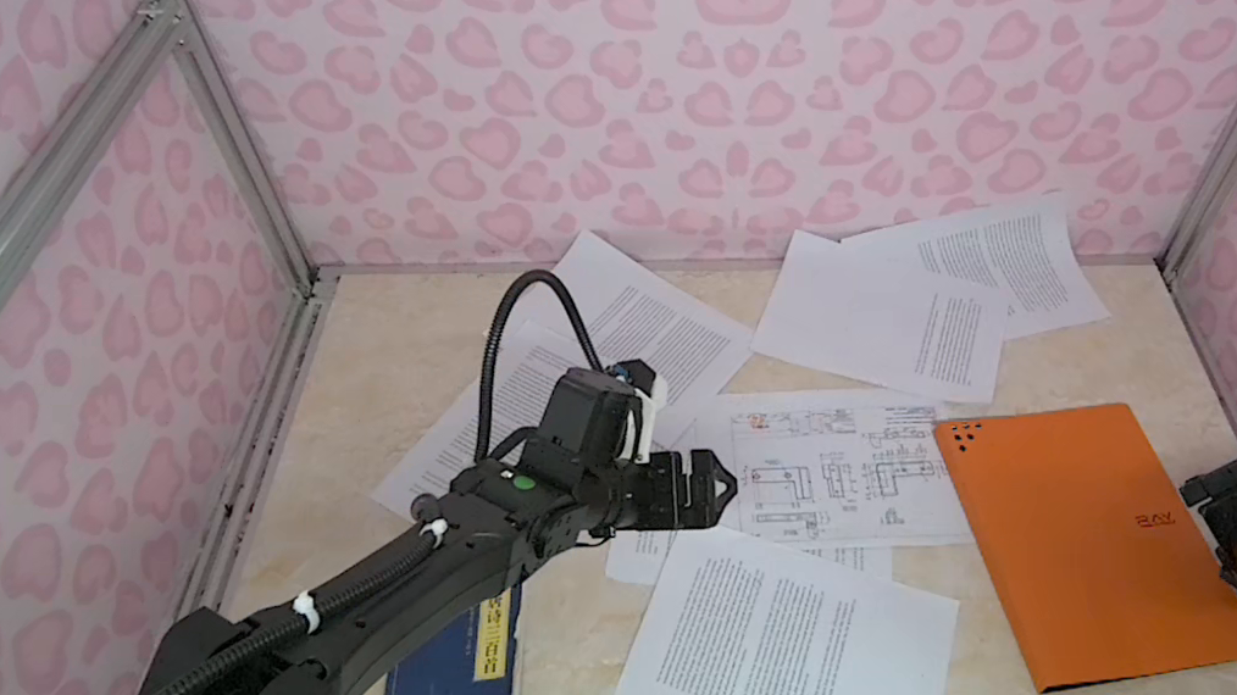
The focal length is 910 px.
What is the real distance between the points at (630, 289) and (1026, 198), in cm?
53.1
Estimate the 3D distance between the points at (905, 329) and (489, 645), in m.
0.625
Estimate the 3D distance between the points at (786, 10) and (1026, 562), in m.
0.644
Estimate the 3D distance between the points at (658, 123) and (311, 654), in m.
0.781
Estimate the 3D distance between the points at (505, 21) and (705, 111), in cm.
25.0
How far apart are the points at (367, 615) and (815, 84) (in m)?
0.795
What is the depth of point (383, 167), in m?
1.143
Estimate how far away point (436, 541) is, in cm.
56.1
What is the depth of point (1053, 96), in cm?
107.5
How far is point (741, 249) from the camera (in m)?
1.256
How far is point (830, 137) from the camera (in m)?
1.118
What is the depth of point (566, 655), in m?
0.893
